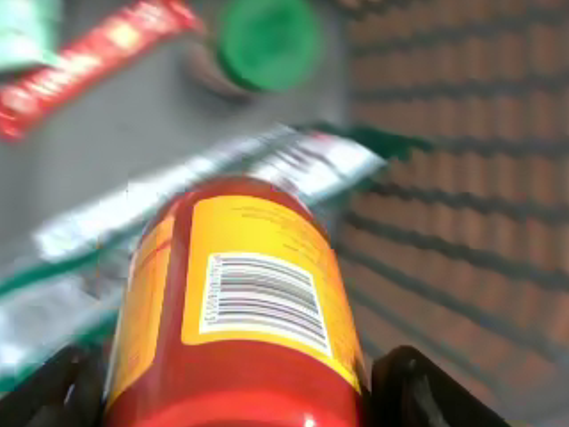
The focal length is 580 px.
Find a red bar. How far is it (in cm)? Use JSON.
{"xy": [91, 63], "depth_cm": 38.9}
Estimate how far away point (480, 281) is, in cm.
33.5
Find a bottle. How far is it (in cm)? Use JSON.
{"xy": [228, 358], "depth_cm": 8.0}
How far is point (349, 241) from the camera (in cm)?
44.7
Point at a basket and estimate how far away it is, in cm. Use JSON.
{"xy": [527, 118], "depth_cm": 30.6}
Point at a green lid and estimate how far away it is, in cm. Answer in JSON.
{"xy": [269, 34], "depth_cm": 35.1}
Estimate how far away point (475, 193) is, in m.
0.34
